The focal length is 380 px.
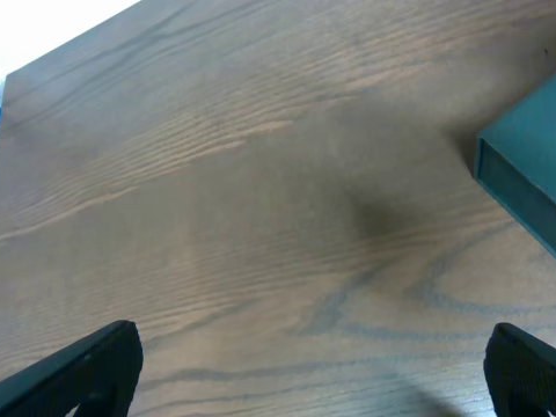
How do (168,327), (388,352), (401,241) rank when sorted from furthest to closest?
(168,327), (401,241), (388,352)

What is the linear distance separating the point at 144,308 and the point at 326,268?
8.44 inches

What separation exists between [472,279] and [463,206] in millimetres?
64

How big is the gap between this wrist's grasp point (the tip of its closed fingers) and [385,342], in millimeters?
248

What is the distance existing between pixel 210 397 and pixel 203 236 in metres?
0.163

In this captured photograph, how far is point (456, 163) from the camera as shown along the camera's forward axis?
334 millimetres

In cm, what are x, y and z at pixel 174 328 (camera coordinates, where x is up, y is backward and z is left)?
(-12.6, -40.6, 10.8)

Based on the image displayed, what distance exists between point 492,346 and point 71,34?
784mm

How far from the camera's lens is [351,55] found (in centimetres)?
42.2

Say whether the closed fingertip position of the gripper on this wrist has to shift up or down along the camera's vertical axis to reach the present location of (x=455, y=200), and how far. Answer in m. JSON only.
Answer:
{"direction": "up", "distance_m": 0.041}

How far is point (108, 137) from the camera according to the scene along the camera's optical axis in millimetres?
550

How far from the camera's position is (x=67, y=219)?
530mm

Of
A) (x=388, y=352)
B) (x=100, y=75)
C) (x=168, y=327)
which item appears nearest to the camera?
(x=388, y=352)

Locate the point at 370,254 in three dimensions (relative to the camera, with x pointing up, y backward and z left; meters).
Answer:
(-0.042, -0.343, -0.086)

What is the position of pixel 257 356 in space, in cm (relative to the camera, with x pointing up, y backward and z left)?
(-14.0, -35.8, 1.8)

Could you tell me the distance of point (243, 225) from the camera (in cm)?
41.0

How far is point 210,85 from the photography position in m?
0.500

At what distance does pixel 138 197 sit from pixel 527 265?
0.431 m

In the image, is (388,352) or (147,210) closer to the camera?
(388,352)

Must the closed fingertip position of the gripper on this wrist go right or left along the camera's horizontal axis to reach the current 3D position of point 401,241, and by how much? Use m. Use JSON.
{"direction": "right", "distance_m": 0.105}

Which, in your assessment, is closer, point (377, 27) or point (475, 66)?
point (475, 66)

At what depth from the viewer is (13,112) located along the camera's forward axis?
2.201 ft

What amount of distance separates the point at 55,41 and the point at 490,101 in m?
0.700

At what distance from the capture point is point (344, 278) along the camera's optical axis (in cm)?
34.6

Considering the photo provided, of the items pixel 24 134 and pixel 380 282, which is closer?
pixel 380 282

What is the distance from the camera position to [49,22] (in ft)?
2.128

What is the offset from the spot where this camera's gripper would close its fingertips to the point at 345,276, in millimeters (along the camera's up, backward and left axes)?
(-29, -251, -56)
